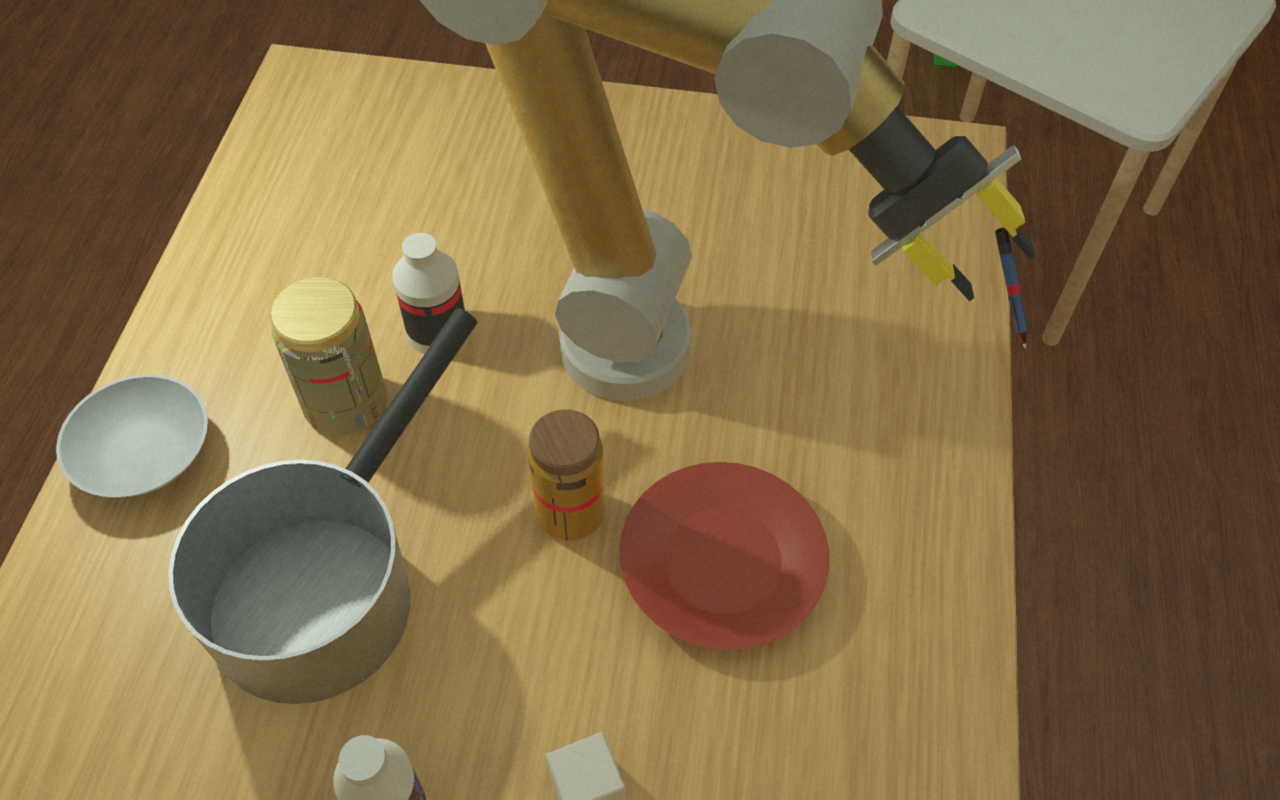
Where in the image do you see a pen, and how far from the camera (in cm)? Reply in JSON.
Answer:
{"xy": [1012, 283], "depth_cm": 90.2}

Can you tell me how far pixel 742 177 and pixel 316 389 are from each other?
0.516 m

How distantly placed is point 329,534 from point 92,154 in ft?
4.988

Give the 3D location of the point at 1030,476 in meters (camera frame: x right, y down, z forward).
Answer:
(0.599, 0.117, 1.829)

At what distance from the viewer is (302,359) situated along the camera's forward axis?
3.230ft

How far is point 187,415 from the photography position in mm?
1079

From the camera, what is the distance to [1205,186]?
218.4cm

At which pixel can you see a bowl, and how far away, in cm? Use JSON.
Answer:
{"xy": [132, 436], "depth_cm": 107.7}

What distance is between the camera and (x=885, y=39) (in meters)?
2.415

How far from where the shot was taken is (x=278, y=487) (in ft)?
3.209

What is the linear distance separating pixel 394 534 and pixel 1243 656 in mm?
1297

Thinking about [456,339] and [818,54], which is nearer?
[818,54]

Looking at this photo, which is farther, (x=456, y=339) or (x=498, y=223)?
(x=498, y=223)

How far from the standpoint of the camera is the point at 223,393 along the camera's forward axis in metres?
1.110

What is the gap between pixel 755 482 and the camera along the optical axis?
1.040 meters

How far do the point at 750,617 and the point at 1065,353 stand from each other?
3.900 ft

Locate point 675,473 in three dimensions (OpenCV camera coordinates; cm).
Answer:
(3.1, 6.4, 104.0)

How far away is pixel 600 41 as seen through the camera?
2407 mm

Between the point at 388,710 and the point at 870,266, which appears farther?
the point at 870,266
